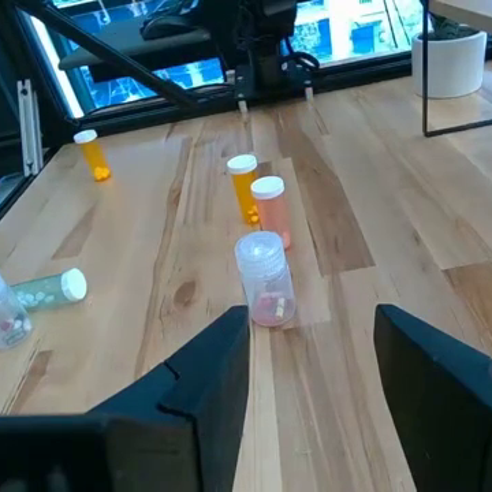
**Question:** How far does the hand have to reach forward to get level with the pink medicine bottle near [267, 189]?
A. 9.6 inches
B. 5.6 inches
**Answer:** A.

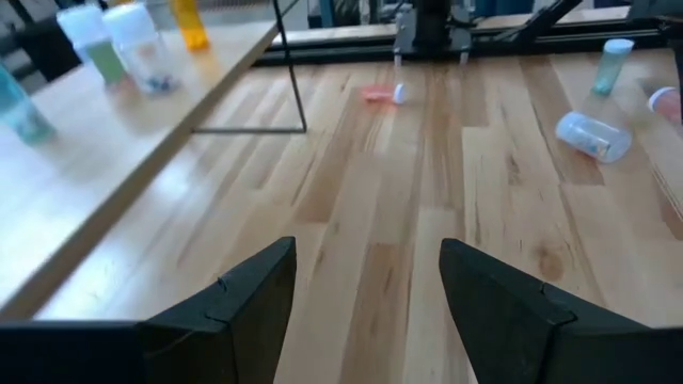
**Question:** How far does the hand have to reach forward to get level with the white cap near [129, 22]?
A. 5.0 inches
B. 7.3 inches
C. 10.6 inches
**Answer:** B.

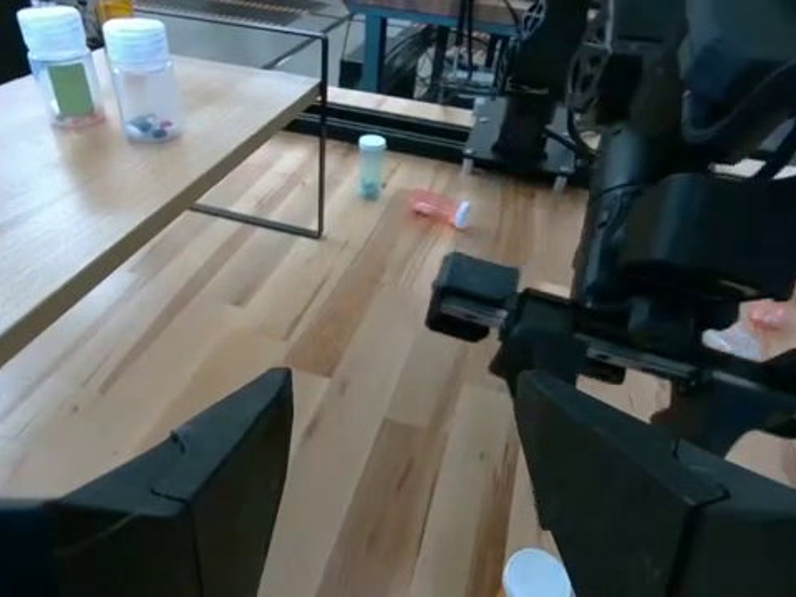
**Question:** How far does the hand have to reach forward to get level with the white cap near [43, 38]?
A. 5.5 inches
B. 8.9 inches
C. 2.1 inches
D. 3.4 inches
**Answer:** B.

